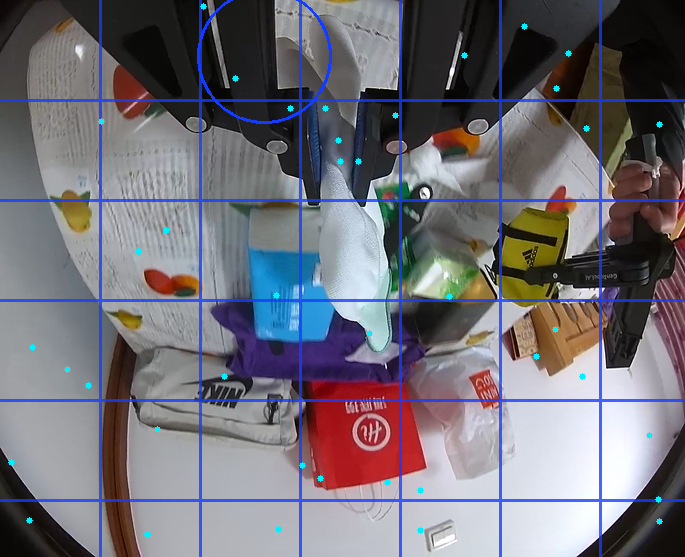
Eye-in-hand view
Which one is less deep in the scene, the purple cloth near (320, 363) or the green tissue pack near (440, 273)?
the green tissue pack
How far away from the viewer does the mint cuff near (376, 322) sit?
about 13.1 cm
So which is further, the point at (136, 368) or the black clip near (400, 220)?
the point at (136, 368)
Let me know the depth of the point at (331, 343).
about 44.9 cm
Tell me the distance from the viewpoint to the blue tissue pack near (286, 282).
about 22.8 cm
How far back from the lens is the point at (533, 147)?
about 20.5 cm
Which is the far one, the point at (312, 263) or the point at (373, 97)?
the point at (312, 263)
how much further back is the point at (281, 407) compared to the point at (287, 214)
about 23.4 cm
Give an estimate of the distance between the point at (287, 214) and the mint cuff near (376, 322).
about 14.6 cm
